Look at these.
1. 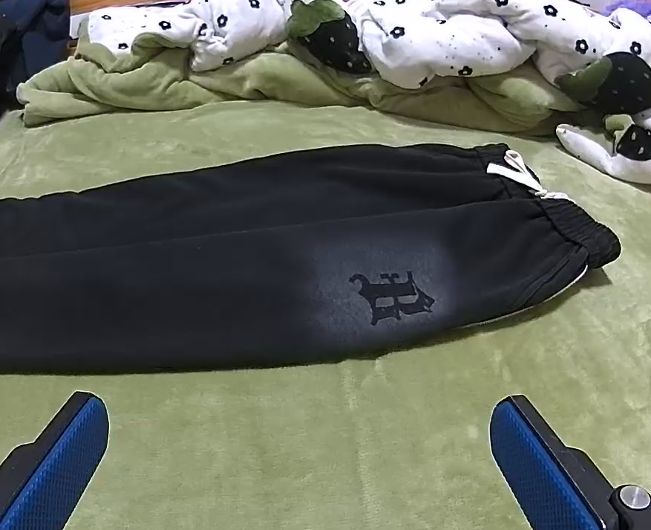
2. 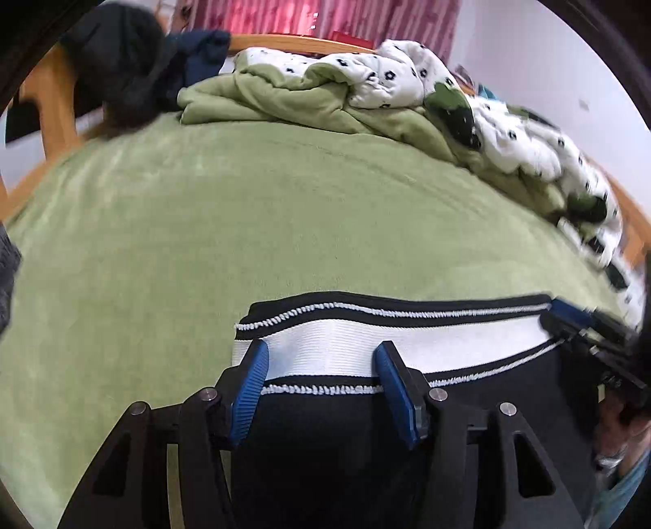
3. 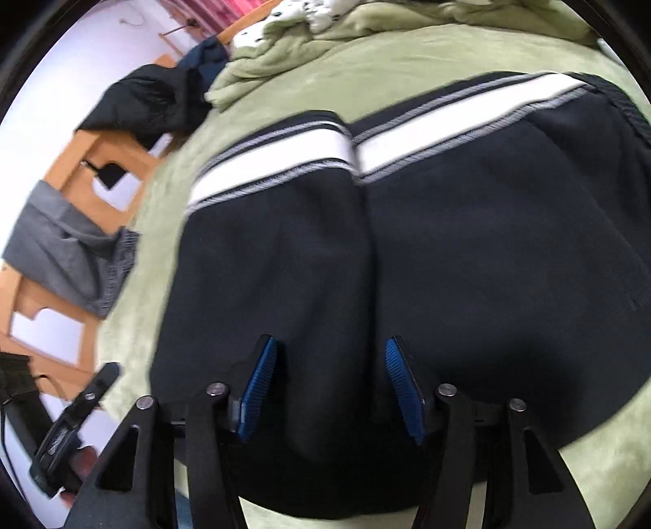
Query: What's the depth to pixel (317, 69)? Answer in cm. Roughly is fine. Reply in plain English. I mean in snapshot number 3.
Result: Its depth is about 40 centimetres.
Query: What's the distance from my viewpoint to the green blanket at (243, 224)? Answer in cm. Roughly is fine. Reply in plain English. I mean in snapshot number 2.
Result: It's 23 centimetres away.
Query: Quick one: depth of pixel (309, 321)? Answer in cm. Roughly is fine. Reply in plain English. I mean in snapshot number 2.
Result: Pixel (309, 321) sits about 11 centimetres away.
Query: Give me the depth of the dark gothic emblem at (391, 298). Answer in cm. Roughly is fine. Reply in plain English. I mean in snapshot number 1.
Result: Close to 40 centimetres.
